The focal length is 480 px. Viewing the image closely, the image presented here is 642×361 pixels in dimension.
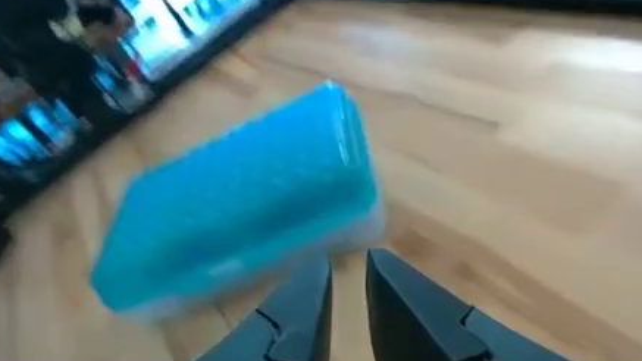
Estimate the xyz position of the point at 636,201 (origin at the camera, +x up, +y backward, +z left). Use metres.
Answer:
(-0.011, -0.248, -0.164)

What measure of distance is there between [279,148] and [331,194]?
0.074 m

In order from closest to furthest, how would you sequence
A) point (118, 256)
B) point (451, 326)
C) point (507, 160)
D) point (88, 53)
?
point (451, 326) → point (507, 160) → point (118, 256) → point (88, 53)

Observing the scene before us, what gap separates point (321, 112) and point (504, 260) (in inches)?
7.16

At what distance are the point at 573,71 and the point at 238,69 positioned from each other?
0.437 meters

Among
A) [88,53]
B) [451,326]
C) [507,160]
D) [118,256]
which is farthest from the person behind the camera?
[88,53]

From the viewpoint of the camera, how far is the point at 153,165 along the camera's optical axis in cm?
56.6

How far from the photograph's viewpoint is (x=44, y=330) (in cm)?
41.6

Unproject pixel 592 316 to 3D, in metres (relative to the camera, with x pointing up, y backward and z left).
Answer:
(-0.062, -0.217, -0.124)

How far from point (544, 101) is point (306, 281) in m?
0.303

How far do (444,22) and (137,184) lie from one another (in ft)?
1.098

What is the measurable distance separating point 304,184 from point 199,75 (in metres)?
0.465

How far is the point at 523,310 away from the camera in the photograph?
0.234m

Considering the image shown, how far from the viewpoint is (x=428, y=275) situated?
0.275 meters

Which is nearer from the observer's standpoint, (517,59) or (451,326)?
(451,326)

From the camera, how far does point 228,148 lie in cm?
40.3

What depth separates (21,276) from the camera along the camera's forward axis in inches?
20.34

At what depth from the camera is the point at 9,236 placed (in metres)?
0.612

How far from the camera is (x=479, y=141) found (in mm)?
335

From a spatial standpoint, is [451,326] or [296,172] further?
[296,172]

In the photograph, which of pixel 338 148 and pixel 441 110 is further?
pixel 441 110

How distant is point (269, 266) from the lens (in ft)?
1.067

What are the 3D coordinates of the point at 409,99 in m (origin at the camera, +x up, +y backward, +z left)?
(0.070, -0.415, -0.076)
